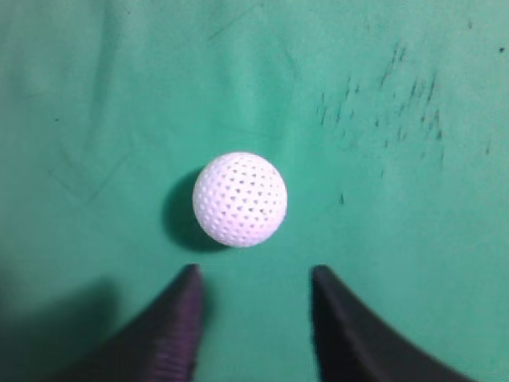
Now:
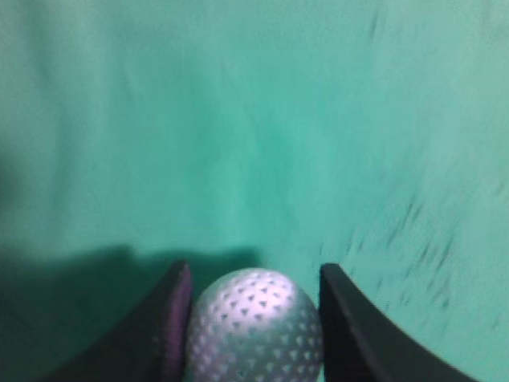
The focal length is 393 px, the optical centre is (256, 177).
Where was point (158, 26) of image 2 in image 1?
out of view
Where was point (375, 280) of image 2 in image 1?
[373, 119]
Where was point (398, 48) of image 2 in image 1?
out of view
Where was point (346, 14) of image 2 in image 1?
out of view
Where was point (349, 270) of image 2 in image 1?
[349, 113]
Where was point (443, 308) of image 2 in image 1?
[437, 139]
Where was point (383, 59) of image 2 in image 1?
out of view
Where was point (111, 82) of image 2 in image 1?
out of view
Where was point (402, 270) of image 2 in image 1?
[396, 107]
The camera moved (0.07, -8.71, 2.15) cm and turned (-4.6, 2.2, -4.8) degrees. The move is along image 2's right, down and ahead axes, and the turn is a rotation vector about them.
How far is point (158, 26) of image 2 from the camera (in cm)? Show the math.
Same point in image 1: out of view, so can't triangulate
Depth by eye: about 16.2 cm
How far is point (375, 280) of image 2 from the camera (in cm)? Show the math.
Same point in image 1: (373, 119)
Lens distortion: small
Without the rotation = (373, 119) rotated by (4.6, -2.2, 4.8) degrees = (364, 97)
Disparity in y = 97 - 280 = -183 px
Pixels from centre = 97 - 177 = -80 px
Depth = (focal length * move down - pixels from centre * move ahead) / disparity = (393 * (-8.71) - (-80) * 2.15) / (-183) = (-3423.03 - (-172)) / (-183) = -3251.03 / (-183) = 17.8 cm
